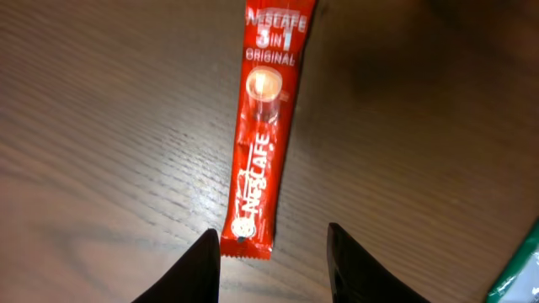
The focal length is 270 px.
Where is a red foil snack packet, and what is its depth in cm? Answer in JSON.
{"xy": [278, 18], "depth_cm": 13.4}
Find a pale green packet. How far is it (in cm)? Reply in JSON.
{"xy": [515, 287], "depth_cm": 16.9}
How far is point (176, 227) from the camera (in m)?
0.181
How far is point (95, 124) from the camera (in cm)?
16.7
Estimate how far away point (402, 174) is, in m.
0.159
